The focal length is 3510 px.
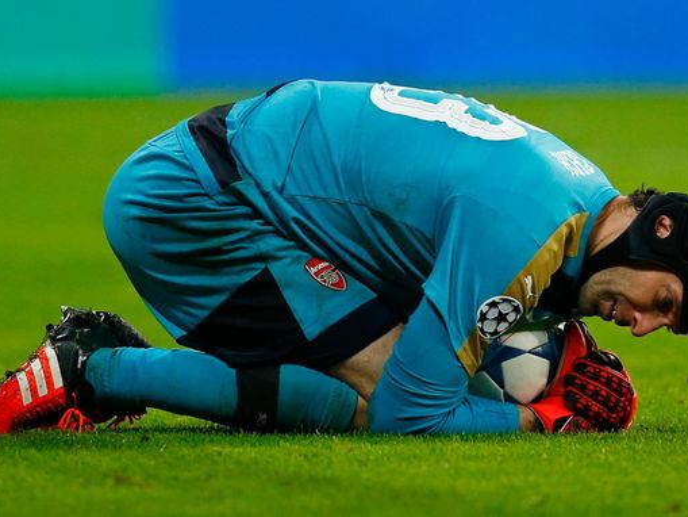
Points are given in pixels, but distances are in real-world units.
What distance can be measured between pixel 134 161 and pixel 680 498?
3249 millimetres

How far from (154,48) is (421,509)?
32.2 metres

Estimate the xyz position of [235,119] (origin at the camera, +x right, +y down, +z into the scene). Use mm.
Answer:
(-361, -462, 11714)

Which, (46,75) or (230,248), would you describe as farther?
(46,75)

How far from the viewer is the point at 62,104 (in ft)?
138

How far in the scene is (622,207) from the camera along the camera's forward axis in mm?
10932

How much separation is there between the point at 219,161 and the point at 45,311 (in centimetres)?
802

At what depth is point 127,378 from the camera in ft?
37.6

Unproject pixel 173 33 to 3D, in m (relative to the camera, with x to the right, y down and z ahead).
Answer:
(-1.96, -2.58, 40.33)

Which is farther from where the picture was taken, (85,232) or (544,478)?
(85,232)

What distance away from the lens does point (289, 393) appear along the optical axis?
1120 centimetres

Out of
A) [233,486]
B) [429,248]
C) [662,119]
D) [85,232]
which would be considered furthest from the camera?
[662,119]

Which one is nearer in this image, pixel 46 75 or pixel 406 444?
pixel 406 444

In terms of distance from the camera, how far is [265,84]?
41663 millimetres

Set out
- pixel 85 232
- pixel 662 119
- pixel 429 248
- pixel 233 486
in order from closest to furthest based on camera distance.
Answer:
pixel 233 486 < pixel 429 248 < pixel 85 232 < pixel 662 119

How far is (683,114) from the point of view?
1605 inches

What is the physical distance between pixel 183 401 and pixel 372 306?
2.24ft

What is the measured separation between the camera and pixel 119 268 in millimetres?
22979

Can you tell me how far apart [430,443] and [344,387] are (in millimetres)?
757

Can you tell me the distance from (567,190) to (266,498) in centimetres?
213

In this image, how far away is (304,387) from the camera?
11181 mm

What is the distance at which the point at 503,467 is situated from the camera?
32.1ft

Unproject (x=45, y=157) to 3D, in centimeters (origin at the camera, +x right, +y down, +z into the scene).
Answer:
(-291, -98, 3427)
